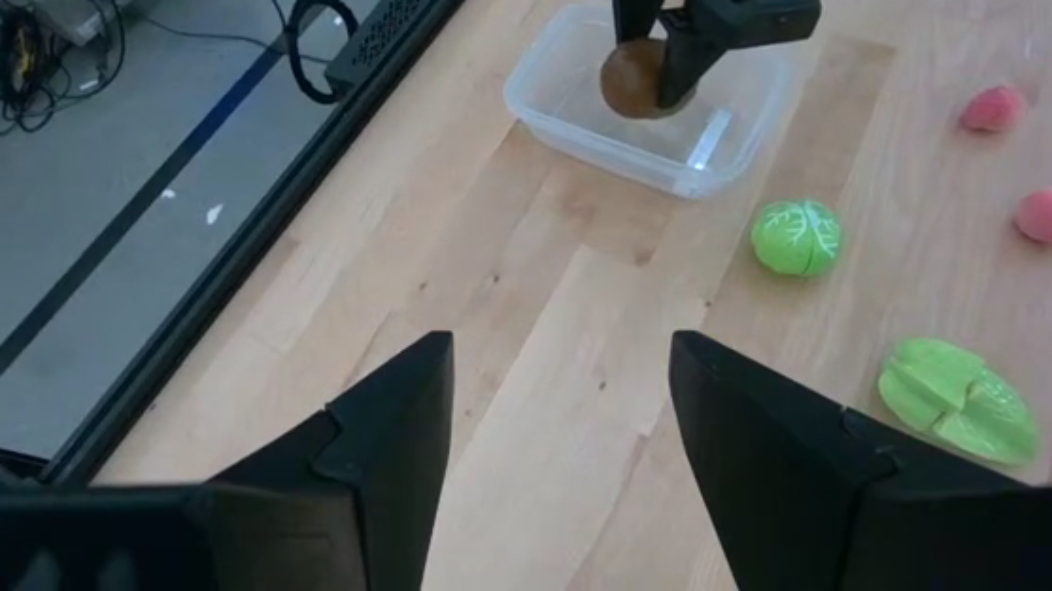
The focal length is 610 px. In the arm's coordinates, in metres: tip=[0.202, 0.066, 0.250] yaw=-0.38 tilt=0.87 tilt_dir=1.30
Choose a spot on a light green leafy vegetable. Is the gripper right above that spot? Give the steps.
Light green leafy vegetable: at (952, 401)
Going straight down, the gripper lands at: (590, 523)
Offset right in the picture ≈ 0.181 m
Offset up in the picture ≈ 0.046 m
Picture right, in the arm's axes = (cos(yaw), sin(yaw)) = (cos(-0.38), sin(-0.38)) = (0.929, -0.371)
Picture up, in the arm's axes = (-sin(yaw), cos(yaw)) = (0.371, 0.929)
Move = offset right · picture right + offset up · picture up = 0.181 · (0.929, -0.371) + 0.046 · (0.371, 0.929) = (0.185, -0.024) m
Target = tip + move = (0.202, 0.066) + (0.185, -0.024) = (0.387, 0.042) m
Length of the move = √(0.185² + (-0.024)²) = 0.187 m
Lined up (within 0.02 m)? 0.187 ≥ 0.02, so no
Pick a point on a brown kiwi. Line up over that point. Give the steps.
Brown kiwi: at (629, 74)
Going straight down, the gripper lands at: (590, 523)
Offset right in the picture ≈ 0.042 m
Offset up in the picture ≈ 0.248 m
Picture right, in the arm's axes = (cos(yaw), sin(yaw)) = (cos(-0.38), sin(-0.38)) = (0.929, -0.371)
Picture up, in the arm's axes = (-sin(yaw), cos(yaw)) = (0.371, 0.929)
Move = offset right · picture right + offset up · picture up = 0.042 · (0.929, -0.371) + 0.248 · (0.371, 0.929) = (0.131, 0.215) m
Target = tip + move = (0.202, 0.066) + (0.131, 0.215) = (0.333, 0.281) m
Length of the move = √(0.131² + 0.215²) = 0.252 m
Already lined up (within 0.02 m)? 0.252 ≥ 0.02, so no
